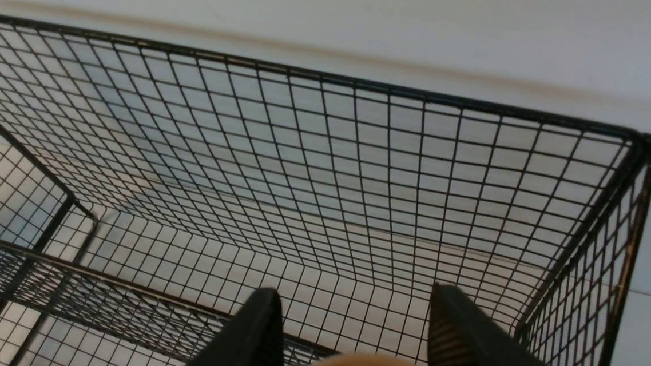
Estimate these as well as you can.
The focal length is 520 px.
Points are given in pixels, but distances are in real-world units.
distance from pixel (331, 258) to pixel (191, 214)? ~14.1 cm
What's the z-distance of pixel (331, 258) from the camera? ~43.8 cm
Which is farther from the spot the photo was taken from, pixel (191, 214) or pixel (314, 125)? pixel (191, 214)
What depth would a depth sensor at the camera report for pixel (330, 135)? ~32.3 cm
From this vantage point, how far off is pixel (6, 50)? ~39.0 cm
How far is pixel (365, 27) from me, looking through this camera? ~25.0 cm
